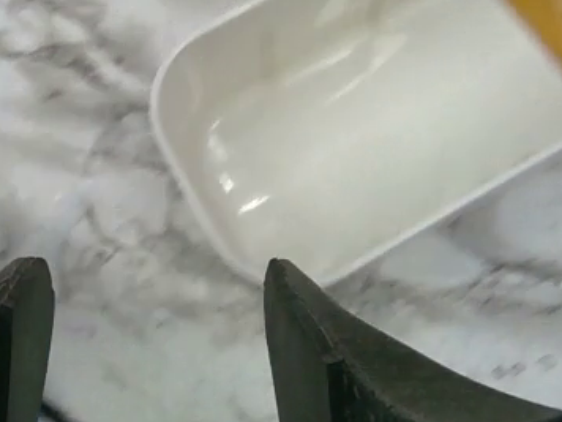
Q1. Depth reading at the spot at 86,166?
A1. Approx. 31.9 cm.

Q2. Is the spot at 537,342 in excess of 14 cm from the lens?
A2. Yes.

Q3. How far would I have to move to get from the spot at 114,258 to the spot at 98,376 in a straight line?
A3. Approx. 5.4 cm.

Q4. the depth at the spot at 114,258?
A4. Approx. 31.2 cm.

Q5. Given 20 cm, is the spot at 98,376 nearer the camera than that?
A5. No.

